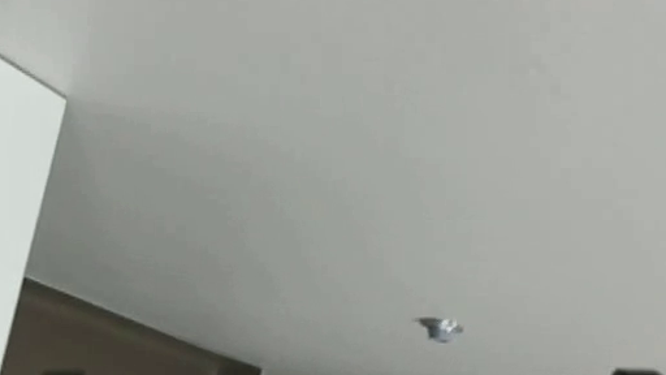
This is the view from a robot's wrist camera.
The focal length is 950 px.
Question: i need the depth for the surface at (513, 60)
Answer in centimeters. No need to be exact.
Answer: 61

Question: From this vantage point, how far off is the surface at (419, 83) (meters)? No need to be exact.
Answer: 0.66

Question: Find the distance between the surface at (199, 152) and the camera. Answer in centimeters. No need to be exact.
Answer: 87

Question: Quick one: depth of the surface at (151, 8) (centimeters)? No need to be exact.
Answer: 62

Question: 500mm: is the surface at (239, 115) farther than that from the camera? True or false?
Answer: true

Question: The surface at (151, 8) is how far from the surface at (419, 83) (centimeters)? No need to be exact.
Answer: 18

